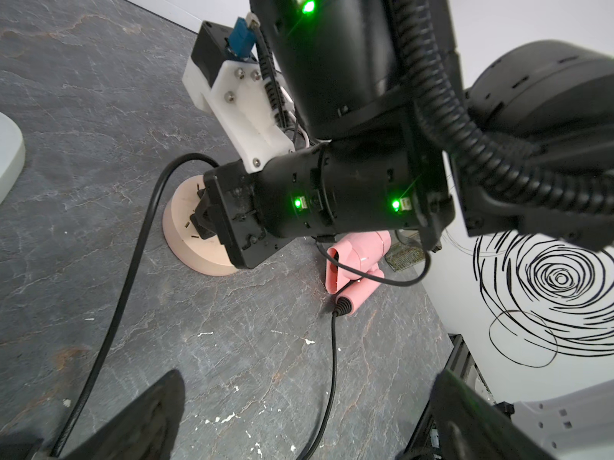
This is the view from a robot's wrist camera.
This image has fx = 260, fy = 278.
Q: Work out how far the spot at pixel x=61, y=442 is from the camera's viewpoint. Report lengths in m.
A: About 0.167 m from the camera.
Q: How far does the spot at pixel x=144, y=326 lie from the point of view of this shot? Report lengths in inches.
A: Its depth is about 8.8 in.
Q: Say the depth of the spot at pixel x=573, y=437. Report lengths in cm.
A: Depth: 25.1 cm.
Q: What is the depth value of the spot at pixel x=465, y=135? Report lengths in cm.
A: Looks like 8.5 cm.
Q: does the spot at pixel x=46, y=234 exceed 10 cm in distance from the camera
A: yes
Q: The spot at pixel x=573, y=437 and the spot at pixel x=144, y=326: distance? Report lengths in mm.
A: My estimate is 423 mm.
